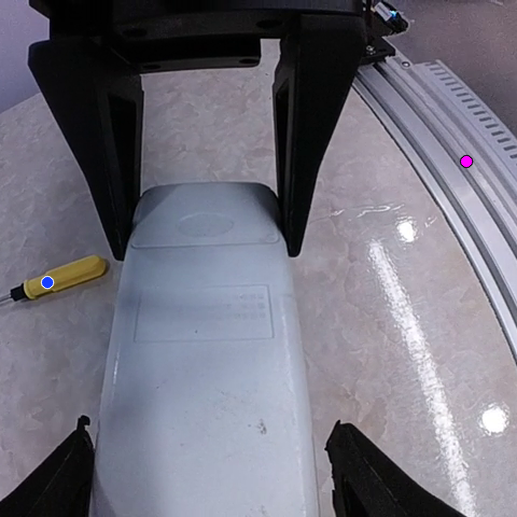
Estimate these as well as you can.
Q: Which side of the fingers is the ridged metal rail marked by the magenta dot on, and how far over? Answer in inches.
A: right 9.1 inches
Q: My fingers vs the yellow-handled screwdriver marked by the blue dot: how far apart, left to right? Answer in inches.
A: left 5.7 inches
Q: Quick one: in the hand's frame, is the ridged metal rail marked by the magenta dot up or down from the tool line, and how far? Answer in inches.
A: up 1.7 inches
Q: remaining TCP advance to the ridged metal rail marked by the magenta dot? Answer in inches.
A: approximately 8.9 inches
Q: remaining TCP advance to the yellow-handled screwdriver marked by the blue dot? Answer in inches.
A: approximately 8.5 inches
